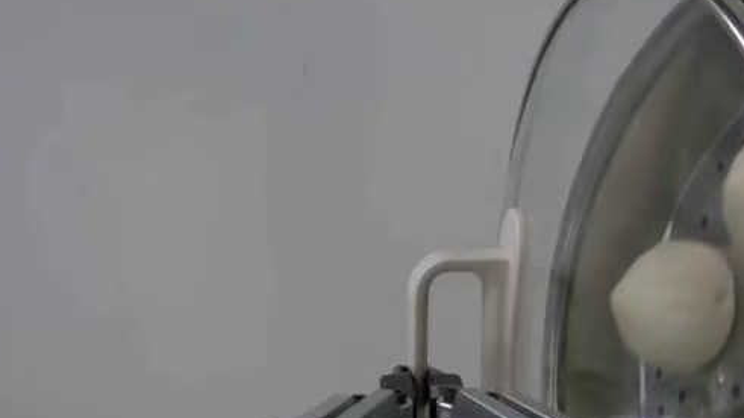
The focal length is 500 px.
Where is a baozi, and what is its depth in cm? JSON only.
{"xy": [675, 303], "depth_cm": 26.9}
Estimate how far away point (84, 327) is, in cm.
57.1
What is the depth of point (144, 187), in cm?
55.1
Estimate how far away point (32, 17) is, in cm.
53.0
